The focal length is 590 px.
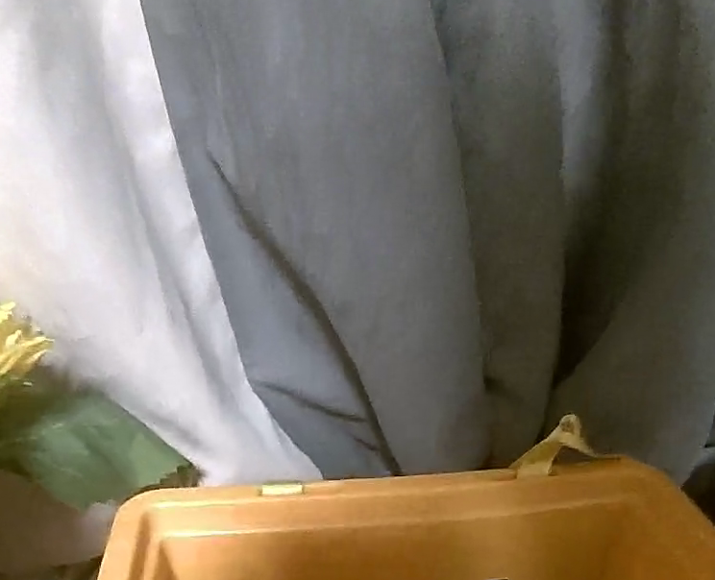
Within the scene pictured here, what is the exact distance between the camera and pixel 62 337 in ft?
0.913

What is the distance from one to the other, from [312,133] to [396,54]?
0.054m

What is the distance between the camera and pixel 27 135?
0.783ft

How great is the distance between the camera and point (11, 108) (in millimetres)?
232

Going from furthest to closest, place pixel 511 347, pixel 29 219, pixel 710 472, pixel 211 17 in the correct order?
pixel 710 472 > pixel 511 347 > pixel 211 17 > pixel 29 219

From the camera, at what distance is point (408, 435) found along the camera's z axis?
33.9 centimetres

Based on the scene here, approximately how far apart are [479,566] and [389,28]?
0.267 meters

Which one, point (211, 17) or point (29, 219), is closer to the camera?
point (29, 219)

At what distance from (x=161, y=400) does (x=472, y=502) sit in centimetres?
17.4

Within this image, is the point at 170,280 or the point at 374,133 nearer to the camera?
the point at 374,133

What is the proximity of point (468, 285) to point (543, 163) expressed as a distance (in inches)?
3.07

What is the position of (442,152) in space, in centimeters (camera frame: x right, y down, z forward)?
(4.0, -6.5, 27.1)

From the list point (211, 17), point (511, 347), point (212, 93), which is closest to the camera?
point (211, 17)

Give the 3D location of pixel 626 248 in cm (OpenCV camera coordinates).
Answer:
(15.6, -3.1, 32.1)

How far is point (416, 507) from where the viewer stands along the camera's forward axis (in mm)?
274

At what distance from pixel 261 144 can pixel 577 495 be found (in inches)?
9.62

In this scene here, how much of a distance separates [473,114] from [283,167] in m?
0.097

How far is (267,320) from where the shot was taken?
0.371 metres

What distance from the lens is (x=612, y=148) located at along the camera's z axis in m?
0.341

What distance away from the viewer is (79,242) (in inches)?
10.39

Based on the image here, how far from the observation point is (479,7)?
26.4cm

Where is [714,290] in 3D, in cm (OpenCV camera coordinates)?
(19.6, -1.1, 28.5)

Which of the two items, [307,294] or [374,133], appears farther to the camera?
[307,294]
